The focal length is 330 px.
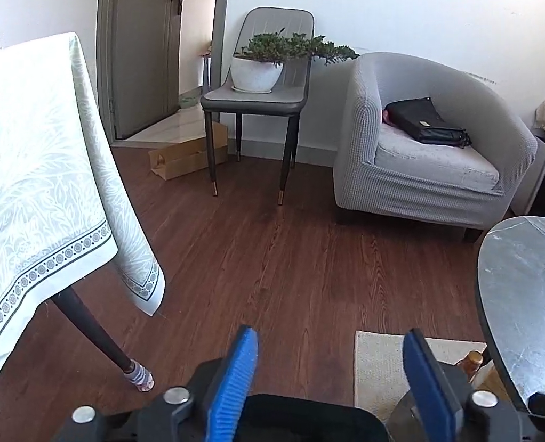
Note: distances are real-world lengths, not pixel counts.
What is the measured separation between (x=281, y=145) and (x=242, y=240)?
0.763 meters

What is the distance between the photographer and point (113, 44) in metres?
1.732

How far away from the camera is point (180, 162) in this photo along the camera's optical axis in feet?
5.166

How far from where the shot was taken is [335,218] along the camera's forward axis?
132.4 centimetres

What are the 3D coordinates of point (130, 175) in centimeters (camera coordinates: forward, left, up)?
(161.9, 76.0, 25.0)

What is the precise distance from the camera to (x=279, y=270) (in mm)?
1046

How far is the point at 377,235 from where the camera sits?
1227 millimetres

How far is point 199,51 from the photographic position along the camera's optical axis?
2.683 m

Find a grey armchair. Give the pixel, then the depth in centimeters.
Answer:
[426,153], 102.2 centimeters

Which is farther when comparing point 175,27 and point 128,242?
point 175,27

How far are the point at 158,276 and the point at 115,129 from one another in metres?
1.938

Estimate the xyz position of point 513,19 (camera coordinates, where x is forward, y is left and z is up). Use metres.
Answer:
(1.076, -1.129, 1.072)

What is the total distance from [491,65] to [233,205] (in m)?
1.446

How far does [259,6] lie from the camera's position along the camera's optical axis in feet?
4.549

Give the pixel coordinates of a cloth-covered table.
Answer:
[0, 217]

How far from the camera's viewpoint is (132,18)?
1.785m

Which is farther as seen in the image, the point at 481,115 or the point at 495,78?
the point at 495,78

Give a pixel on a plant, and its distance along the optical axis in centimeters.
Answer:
(261, 84), 127.9 centimeters

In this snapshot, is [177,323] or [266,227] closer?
[177,323]

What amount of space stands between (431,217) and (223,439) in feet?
3.904
